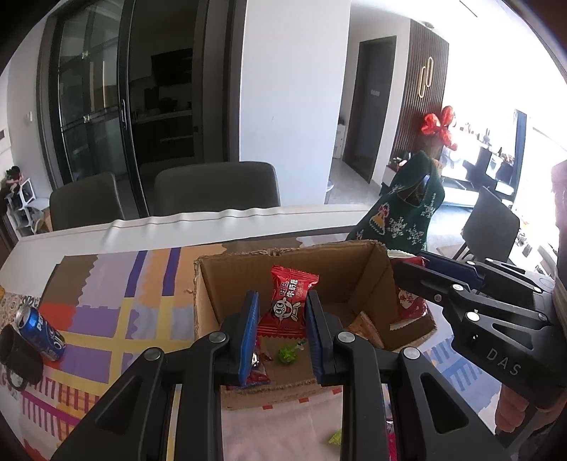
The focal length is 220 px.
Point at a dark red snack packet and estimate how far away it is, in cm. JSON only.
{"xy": [284, 321], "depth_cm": 11.2}
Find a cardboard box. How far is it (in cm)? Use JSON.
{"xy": [355, 274], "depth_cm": 30.7}
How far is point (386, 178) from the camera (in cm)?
227.1
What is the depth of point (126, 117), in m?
0.941
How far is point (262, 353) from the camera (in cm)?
28.3
